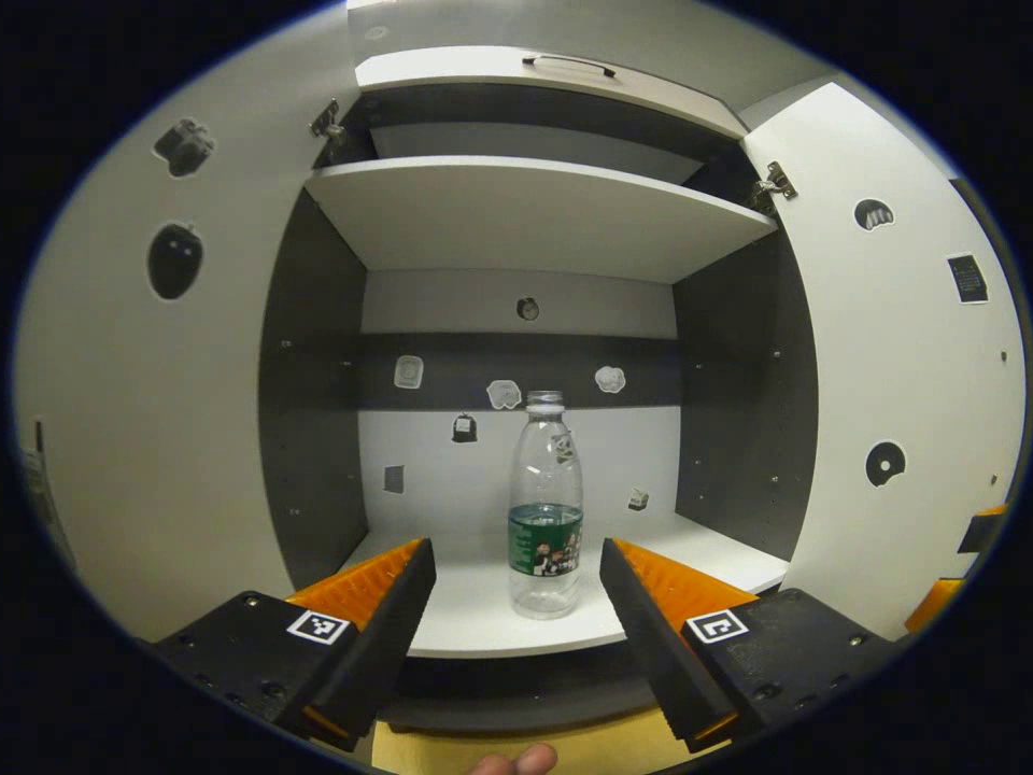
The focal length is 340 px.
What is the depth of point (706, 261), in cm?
40.0
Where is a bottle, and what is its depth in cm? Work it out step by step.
Pixel: (546, 471)
Edge pixels: (510, 504), (581, 504)
Span in the image = 581 − 510 = 71 px
Actual span ≈ 5.6 cm
Depth = focal length × actual span / span in the image = 340 × 5.6 / 71 = 26.8 cm
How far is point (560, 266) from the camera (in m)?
0.468
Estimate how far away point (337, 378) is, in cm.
36.2
